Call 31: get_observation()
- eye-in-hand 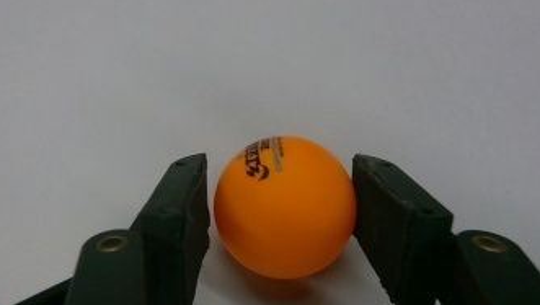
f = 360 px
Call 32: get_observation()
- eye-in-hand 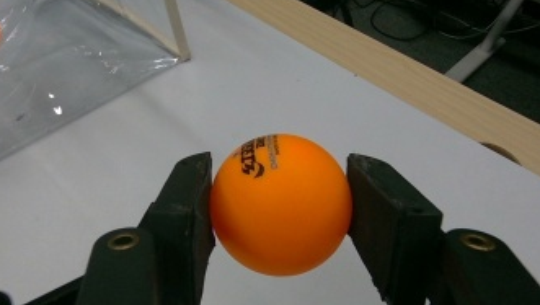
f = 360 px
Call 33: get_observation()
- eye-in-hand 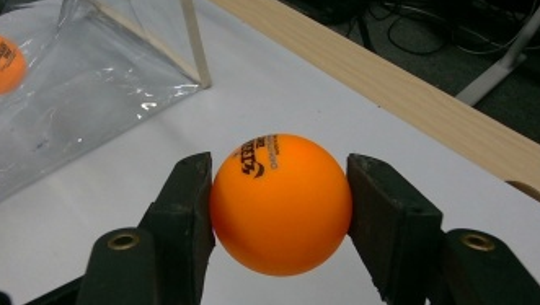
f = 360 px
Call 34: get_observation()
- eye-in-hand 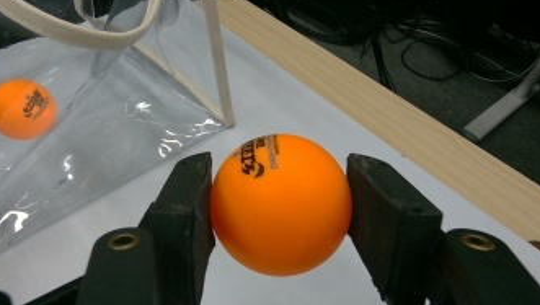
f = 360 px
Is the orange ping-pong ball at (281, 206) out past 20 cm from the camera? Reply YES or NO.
NO.
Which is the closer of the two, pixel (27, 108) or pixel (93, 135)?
pixel (27, 108)
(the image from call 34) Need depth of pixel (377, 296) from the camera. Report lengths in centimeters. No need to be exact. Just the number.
26
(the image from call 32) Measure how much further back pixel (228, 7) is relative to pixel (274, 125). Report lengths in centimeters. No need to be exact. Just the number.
12
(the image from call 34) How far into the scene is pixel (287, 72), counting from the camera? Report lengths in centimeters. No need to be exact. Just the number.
42
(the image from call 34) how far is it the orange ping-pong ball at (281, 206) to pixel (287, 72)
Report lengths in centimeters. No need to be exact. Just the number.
36
